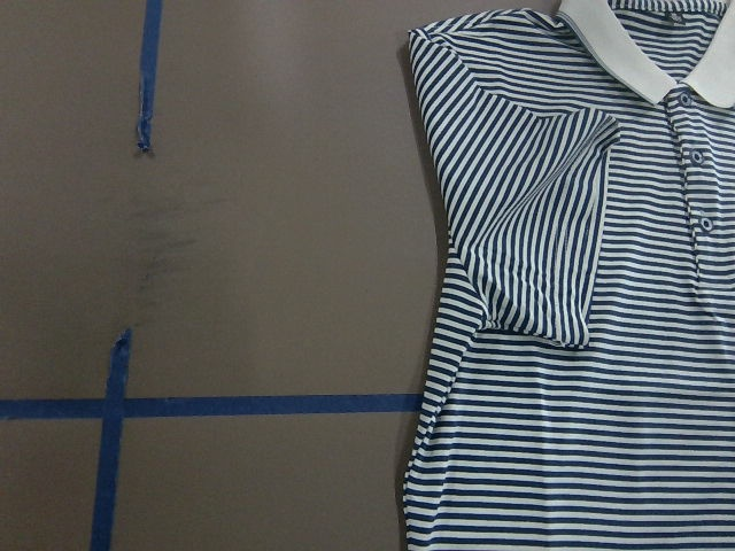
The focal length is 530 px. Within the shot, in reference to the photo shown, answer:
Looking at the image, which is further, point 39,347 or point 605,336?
point 605,336

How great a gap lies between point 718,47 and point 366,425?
406 millimetres

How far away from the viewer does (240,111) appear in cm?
33.7

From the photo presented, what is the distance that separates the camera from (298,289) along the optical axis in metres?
0.312

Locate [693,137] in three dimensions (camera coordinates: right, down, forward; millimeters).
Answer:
(238, -104, 389)

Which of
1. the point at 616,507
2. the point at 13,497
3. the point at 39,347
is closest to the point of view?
the point at 13,497

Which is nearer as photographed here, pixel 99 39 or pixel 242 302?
pixel 242 302

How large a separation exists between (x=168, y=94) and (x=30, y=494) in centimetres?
23.5

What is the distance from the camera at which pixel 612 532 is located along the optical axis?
11.91 inches

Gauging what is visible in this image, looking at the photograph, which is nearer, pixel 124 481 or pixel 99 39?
pixel 124 481

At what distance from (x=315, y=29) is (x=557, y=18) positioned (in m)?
0.183

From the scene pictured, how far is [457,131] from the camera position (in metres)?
0.357

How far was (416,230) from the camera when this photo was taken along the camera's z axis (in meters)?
0.338

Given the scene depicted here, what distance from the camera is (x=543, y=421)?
313mm

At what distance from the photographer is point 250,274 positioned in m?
0.310

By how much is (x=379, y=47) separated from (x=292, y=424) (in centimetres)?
25.7

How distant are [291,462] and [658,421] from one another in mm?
222

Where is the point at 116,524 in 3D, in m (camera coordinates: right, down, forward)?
(-0.124, 0.122, 0.264)

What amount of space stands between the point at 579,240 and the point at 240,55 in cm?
25.2

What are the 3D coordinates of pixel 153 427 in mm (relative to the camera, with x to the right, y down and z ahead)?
(-112, 78, 278)

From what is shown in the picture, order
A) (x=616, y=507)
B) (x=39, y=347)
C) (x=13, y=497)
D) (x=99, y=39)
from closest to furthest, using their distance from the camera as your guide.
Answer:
(x=13, y=497)
(x=39, y=347)
(x=616, y=507)
(x=99, y=39)

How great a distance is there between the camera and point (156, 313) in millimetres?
294

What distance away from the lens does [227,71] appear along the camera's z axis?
0.343 metres
